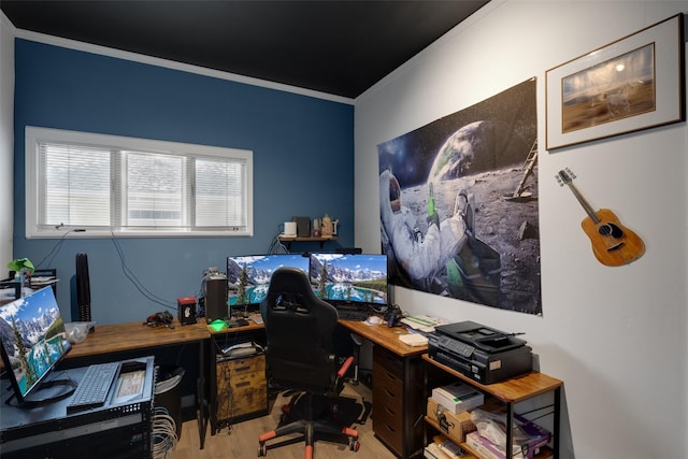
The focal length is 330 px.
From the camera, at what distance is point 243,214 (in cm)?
318

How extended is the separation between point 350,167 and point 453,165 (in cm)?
153

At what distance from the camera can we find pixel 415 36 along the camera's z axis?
97.4 inches

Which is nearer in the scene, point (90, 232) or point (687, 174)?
point (687, 174)

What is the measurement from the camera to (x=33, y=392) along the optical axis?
1.48 meters

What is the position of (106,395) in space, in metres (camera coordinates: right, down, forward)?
(-1.09, 0.76, 1.51)

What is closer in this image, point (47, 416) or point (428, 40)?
point (47, 416)

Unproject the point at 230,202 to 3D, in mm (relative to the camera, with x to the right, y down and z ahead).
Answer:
(-1091, -258, 3137)

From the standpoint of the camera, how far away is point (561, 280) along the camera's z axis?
1729 mm

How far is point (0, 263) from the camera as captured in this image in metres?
2.15

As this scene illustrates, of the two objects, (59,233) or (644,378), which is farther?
(59,233)

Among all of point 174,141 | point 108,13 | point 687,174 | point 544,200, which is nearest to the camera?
point 687,174

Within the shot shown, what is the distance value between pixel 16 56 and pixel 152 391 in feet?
8.60

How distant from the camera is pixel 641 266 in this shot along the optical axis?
4.67 ft

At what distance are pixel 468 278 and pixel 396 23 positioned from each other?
187cm

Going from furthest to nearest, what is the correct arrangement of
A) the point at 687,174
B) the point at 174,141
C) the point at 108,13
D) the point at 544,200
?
the point at 174,141 → the point at 108,13 → the point at 544,200 → the point at 687,174

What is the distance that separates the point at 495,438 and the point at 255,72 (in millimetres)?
3298

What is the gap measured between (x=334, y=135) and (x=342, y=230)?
1.05 meters

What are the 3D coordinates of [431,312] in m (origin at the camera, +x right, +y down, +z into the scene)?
(0.70, 0.66, 2.59)

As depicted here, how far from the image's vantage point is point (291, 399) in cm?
291

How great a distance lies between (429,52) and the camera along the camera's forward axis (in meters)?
2.61

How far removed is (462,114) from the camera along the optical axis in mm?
2293

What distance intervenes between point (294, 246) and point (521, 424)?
2.38 m
